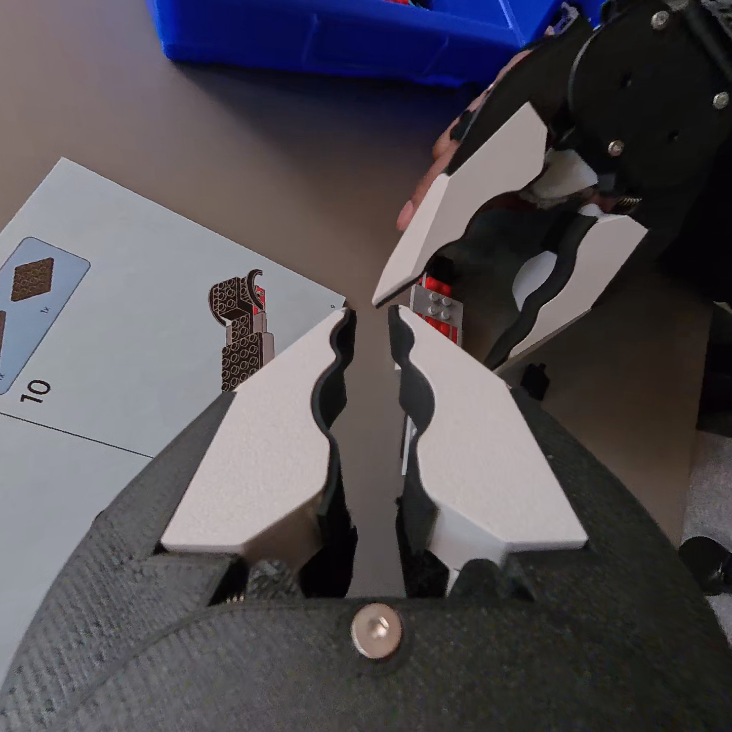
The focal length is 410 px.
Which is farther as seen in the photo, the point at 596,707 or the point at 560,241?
the point at 560,241

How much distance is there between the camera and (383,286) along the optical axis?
191 millimetres

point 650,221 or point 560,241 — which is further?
point 560,241

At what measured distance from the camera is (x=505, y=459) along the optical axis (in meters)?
0.078

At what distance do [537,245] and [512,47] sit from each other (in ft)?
0.386

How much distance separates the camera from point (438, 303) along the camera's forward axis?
21.8cm

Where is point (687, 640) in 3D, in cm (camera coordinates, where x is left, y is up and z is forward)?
(-4.2, -3.5, 5.3)

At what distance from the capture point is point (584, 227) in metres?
0.178

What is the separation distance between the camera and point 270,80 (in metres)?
0.215

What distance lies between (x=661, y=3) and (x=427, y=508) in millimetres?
196

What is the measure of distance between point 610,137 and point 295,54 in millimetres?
145

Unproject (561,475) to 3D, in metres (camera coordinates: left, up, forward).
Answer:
(-0.036, -0.020, 0.075)

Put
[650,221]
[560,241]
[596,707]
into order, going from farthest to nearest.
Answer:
[560,241]
[650,221]
[596,707]

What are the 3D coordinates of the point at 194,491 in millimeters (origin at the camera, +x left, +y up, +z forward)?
(30, -22, 74)

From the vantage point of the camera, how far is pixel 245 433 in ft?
0.278

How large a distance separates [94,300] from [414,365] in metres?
0.127

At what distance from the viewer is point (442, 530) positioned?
0.229 feet

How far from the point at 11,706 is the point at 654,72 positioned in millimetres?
236

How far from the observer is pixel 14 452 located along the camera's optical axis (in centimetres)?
13.5

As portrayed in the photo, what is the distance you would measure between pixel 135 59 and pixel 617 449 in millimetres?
343

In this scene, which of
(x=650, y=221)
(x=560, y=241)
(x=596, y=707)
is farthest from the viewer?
(x=560, y=241)

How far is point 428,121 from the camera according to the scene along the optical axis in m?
0.262
